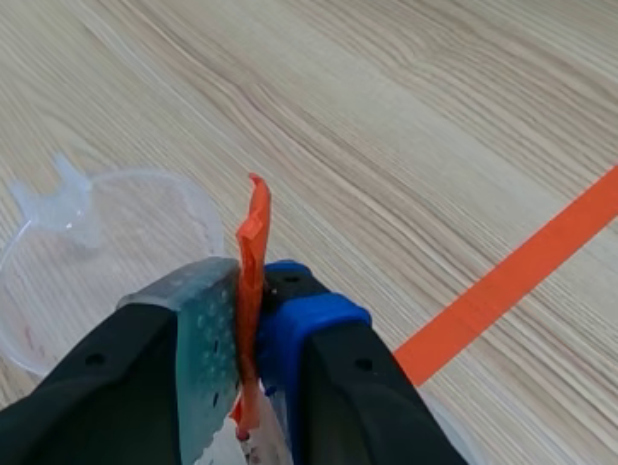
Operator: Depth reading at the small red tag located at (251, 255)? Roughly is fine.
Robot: The range from the camera to the small red tag located at (251, 255) is 0.12m.
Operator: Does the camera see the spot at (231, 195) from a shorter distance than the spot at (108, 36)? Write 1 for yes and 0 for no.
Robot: 1
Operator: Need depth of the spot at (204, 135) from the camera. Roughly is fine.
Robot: The spot at (204, 135) is at a depth of 0.41m.
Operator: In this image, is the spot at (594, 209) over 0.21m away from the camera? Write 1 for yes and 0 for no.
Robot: 1
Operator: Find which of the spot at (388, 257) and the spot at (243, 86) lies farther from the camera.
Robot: Seen from the camera, of the spot at (388, 257) and the spot at (243, 86) the further one is the spot at (243, 86).
